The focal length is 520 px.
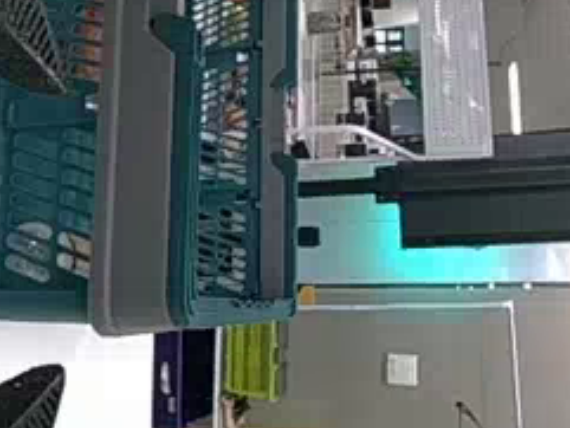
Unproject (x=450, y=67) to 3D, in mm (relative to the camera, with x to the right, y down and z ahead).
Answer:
(507, -450, 1599)

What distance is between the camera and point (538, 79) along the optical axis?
5.39 meters

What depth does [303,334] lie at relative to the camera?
2.29 metres

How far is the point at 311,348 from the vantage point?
2262 mm

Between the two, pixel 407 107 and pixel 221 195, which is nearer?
pixel 221 195

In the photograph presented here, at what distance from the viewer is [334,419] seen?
7.108 ft

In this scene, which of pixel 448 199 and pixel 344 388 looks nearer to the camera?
pixel 448 199

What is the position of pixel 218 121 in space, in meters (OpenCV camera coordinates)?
(-0.080, -0.110, 0.614)

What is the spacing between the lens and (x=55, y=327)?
53.4 centimetres

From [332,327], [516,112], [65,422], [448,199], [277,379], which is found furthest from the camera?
[516,112]

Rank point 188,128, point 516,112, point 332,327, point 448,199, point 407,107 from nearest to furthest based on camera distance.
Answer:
point 188,128
point 448,199
point 332,327
point 516,112
point 407,107

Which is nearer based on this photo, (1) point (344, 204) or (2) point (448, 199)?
(2) point (448, 199)

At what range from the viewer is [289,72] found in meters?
0.60

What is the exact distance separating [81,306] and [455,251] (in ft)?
6.85

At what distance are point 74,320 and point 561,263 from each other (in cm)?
220.6

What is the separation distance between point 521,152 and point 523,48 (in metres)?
4.83

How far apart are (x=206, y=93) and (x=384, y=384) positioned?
183.0 centimetres

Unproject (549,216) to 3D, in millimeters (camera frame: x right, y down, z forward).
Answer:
(771, 8, 1511)

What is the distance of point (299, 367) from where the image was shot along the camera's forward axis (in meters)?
2.26

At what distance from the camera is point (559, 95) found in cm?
481.3

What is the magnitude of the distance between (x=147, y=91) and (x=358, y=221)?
2.05m

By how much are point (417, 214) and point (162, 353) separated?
1.02 m

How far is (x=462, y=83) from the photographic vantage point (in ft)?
5.19
